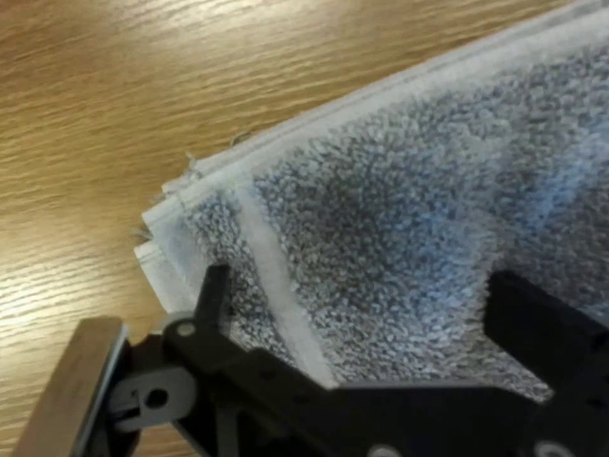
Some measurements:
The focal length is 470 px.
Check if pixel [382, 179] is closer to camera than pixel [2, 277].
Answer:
Yep
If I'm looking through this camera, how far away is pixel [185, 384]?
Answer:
106 mm
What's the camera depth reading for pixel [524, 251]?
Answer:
157 mm
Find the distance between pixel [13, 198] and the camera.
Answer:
175 mm
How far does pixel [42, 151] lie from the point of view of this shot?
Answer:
169 mm
